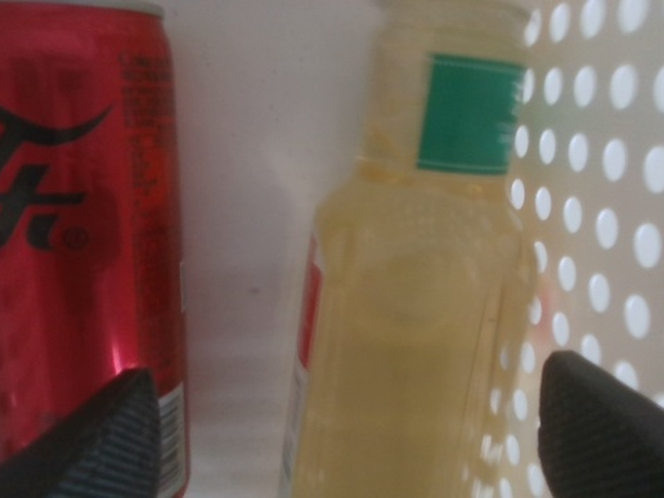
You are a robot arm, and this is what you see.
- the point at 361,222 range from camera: 15.5 cm.
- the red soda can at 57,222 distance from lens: 14.6 cm.
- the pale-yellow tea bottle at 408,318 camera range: 15.2 cm.
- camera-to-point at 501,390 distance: 17.3 cm.
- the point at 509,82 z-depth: 16.0 cm.
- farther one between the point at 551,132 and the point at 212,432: The point at 212,432.
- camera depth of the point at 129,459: 10.4 cm.
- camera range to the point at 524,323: 17.0 cm.
